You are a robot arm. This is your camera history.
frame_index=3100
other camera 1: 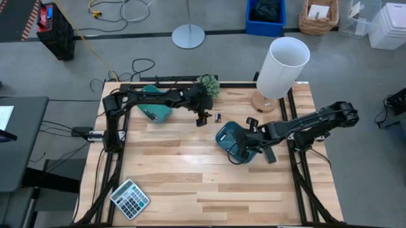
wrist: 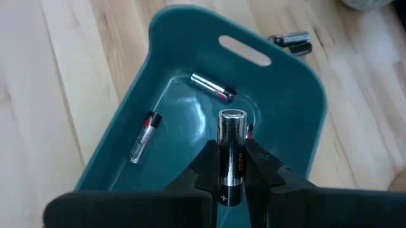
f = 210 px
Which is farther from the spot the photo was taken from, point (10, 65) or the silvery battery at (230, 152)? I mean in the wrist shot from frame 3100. Point (10, 65).
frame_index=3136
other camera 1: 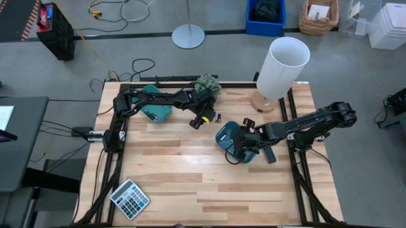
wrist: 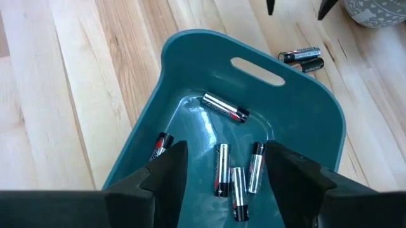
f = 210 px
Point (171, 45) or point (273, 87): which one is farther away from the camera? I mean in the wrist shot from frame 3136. Point (273, 87).
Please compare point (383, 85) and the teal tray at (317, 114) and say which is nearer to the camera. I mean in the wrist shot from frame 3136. The teal tray at (317, 114).
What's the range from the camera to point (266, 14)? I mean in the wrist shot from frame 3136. About 25.8 cm.
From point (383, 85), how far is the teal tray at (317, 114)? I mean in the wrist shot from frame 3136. About 17.7 cm.
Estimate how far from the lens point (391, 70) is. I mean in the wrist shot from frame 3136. About 27.3 cm.
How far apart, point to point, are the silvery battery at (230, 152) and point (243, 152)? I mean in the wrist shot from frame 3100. About 0.6 cm.
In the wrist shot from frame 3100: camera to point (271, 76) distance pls About 18.3 cm.
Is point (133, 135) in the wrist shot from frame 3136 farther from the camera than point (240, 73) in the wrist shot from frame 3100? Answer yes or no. No.
